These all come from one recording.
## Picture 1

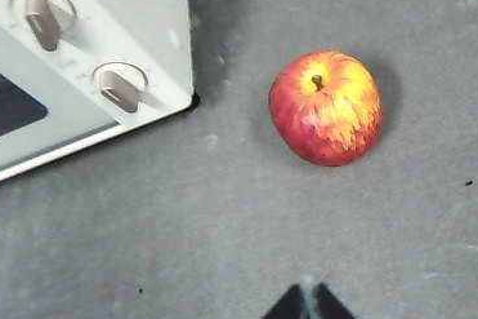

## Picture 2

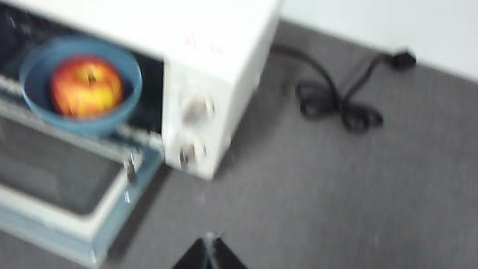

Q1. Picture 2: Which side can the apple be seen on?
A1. left

